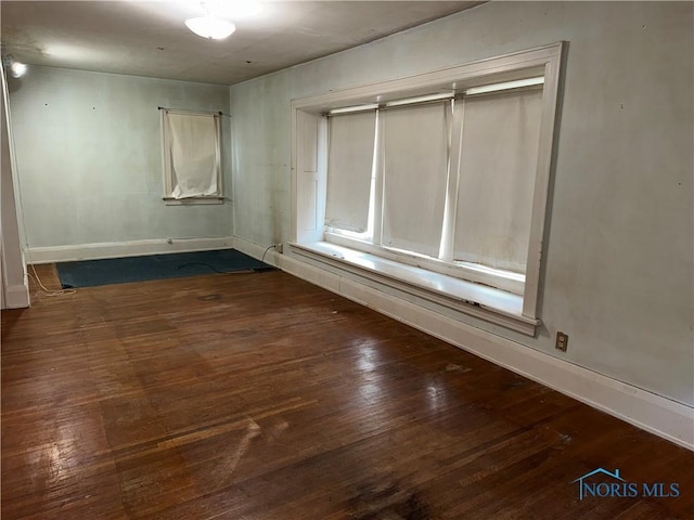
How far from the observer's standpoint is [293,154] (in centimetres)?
556

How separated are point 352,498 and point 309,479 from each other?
0.23m

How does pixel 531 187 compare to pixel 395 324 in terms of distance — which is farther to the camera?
pixel 395 324

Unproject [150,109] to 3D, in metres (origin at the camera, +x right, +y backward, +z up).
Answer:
(-2.81, -6.55, 2.14)

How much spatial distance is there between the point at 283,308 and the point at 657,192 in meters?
3.18

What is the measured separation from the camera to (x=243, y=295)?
4910 mm

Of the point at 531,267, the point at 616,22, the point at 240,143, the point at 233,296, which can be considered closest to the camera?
the point at 616,22

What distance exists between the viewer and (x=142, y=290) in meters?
4.98

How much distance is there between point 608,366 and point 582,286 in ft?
1.57

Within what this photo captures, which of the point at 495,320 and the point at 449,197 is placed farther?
the point at 449,197

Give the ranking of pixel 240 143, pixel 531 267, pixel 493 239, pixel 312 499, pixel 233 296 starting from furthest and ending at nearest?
pixel 240 143 > pixel 233 296 > pixel 493 239 > pixel 531 267 > pixel 312 499

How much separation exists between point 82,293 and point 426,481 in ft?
13.9

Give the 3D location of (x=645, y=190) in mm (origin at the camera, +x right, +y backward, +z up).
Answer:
(1568, -2412, 367)

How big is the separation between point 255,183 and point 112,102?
2.19 meters

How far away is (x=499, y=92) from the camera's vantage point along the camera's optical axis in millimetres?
3438

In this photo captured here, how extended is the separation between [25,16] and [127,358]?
9.34 feet

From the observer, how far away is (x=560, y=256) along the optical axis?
9.36ft

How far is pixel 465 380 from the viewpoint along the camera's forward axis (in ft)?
9.99

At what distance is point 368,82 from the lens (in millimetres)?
4273

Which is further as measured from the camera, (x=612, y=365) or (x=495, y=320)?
(x=495, y=320)

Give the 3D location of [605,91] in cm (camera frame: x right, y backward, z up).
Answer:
(143, -255, 93)

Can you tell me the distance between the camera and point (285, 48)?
14.7 feet

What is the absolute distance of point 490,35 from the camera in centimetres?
314
